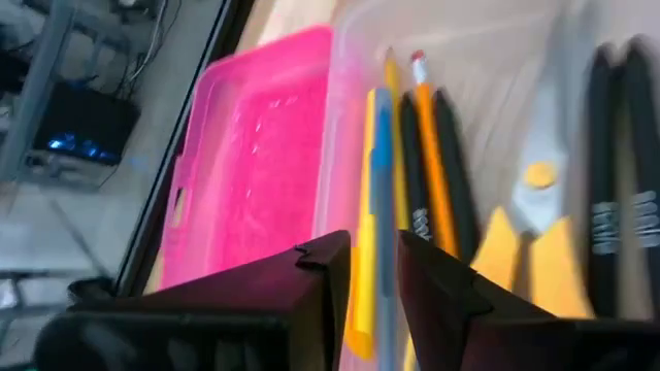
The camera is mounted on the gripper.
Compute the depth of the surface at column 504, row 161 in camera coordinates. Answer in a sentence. Measured from the camera, the surface at column 504, row 161 is 14.8 centimeters away.
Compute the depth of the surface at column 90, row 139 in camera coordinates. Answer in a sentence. Measured from the camera, the surface at column 90, row 139 is 235.4 centimeters away.
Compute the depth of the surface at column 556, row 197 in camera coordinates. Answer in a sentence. Measured from the camera, the surface at column 556, row 197 is 12.4 centimeters away.
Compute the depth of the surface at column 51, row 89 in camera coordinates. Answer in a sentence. Measured from the camera, the surface at column 51, row 89 is 217.5 centimeters away.
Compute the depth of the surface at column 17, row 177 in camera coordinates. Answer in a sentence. Measured from the camera, the surface at column 17, row 177 is 238.4 centimeters away.
